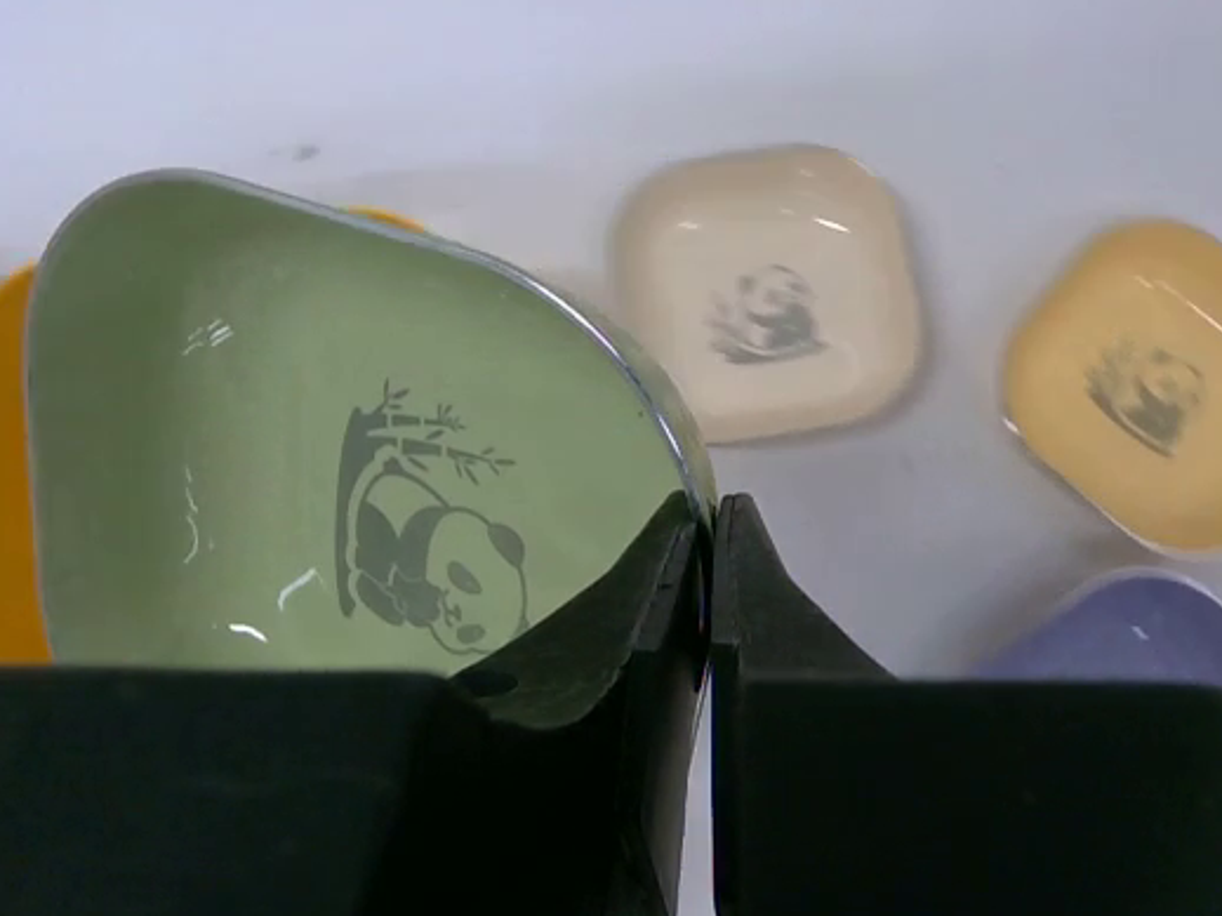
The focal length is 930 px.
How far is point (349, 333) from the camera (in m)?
0.165
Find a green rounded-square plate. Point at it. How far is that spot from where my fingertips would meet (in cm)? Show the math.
Where the fingertips would meet: pixel (709, 514), depth: about 14.9 cm
Green rounded-square plate: pixel (330, 439), depth: about 17.0 cm
Ahead = object depth - fingertip depth = 17.0 - 14.9 = 2.1 cm
Right of the fingertips: about -7.1 cm
Down from the fingertips: about -1.1 cm
Distance = sqrt(ahead^2 + right^2 + down^2) = sqrt(2.1^2 + (-7.1)^2 + (-1.1)^2) = 7.5 cm
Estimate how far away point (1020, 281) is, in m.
0.470
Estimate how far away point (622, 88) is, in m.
0.495
